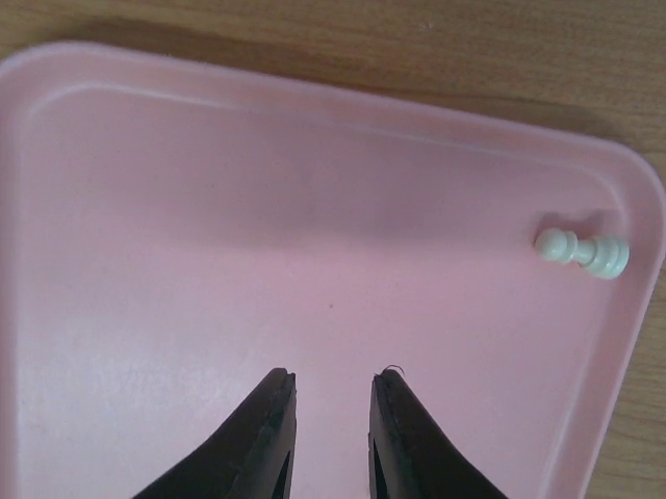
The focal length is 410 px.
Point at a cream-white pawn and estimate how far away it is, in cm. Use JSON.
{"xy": [602, 255], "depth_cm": 13.9}
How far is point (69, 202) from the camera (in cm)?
11.8
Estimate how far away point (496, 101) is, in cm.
13.4
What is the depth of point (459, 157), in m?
0.132
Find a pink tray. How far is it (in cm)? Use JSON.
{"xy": [213, 226], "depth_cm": 12.7}
